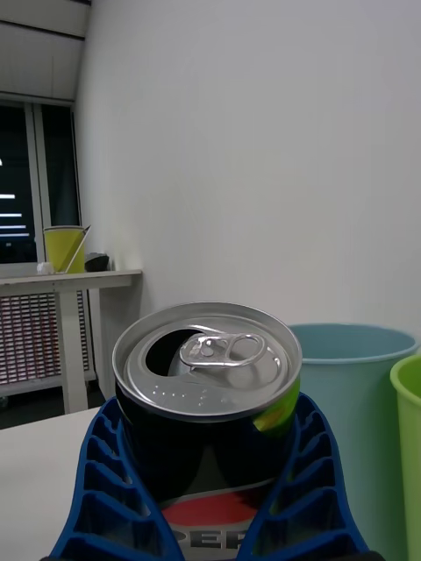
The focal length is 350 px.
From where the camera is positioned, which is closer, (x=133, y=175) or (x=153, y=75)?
(x=153, y=75)

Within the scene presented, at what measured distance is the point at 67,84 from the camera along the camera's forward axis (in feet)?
9.897

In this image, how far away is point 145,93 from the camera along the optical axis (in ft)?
4.240

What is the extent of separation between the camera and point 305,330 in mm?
414

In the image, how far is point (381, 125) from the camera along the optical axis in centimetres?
43.2

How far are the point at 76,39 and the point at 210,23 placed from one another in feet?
7.538

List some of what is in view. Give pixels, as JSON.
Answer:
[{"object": "can", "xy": [207, 385]}]

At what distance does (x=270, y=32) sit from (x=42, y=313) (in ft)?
10.004

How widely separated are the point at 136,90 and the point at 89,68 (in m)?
1.336

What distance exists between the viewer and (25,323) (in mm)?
3061

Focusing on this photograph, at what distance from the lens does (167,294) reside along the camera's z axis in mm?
1212

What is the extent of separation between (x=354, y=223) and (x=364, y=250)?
0.041m

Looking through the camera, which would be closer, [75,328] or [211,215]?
[211,215]

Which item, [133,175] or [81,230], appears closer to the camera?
[133,175]

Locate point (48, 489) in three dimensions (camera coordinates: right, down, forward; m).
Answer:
(-0.224, 0.293, 0.482)

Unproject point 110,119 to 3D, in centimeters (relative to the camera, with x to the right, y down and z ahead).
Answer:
(-51.9, -88.7, 185.3)

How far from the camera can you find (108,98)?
1886 mm

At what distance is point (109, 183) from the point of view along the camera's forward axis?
6.523ft
